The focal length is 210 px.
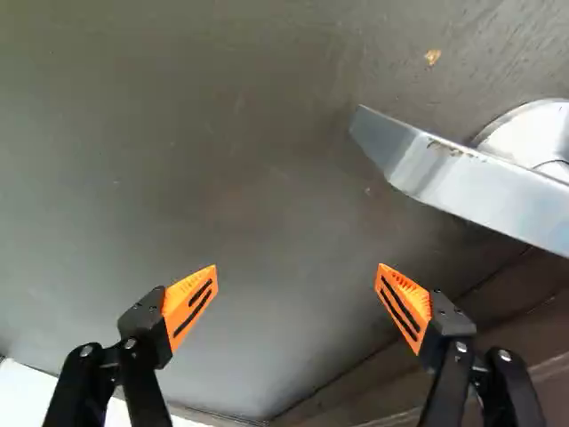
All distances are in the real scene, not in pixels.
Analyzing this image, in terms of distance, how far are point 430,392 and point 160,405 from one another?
0.109 metres

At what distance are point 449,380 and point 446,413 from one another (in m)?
0.015

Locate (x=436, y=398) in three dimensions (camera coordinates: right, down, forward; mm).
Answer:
(58, 70, 82)

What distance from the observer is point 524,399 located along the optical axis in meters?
0.079

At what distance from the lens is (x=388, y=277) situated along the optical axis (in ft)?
0.530

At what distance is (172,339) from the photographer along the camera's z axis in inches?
4.86

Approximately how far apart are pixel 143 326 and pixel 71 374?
0.031 metres

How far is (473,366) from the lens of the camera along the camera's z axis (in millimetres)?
98

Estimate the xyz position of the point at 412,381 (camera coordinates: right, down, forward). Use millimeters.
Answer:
(142, 185, 244)

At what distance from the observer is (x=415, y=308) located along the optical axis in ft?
0.413

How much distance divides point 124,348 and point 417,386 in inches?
11.32

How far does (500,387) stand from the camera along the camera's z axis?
0.089 metres

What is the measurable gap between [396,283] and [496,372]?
0.214 ft

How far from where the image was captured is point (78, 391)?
0.082 m

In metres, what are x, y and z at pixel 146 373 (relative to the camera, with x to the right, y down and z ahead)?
(-0.064, 0.066, 0.091)

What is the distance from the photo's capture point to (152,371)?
0.093 meters

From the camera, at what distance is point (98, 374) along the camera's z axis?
3.82 inches
